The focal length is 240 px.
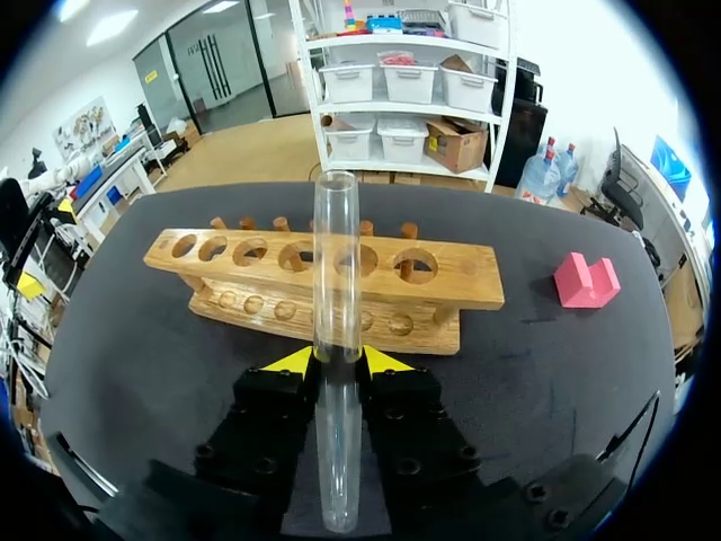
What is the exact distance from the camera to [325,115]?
1.22m

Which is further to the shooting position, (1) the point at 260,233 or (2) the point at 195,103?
(2) the point at 195,103

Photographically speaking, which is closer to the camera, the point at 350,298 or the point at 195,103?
the point at 350,298

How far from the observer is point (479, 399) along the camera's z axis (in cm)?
13.3

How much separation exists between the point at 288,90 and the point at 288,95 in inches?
2.75

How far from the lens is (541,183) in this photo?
1034 millimetres

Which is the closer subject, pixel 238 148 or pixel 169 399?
pixel 169 399

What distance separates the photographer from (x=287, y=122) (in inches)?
104.54

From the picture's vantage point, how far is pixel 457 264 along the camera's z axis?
4.21 inches

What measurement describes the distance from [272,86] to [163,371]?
351.7cm

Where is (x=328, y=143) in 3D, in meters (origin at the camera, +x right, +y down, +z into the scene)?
(-0.112, -0.766, 1.407)

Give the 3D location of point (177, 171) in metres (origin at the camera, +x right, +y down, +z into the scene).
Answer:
(-2.121, -1.138, 2.295)

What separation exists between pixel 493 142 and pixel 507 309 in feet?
5.00

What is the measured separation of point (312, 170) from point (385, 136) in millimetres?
723

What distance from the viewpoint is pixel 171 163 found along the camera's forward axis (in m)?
2.53

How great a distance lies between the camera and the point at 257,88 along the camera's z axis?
249.8cm

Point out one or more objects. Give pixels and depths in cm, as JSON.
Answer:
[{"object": "test tube", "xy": [337, 258], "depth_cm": 10.3}, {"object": "wooden rack", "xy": [451, 280], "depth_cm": 10.2}]

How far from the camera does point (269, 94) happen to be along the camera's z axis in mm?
2547
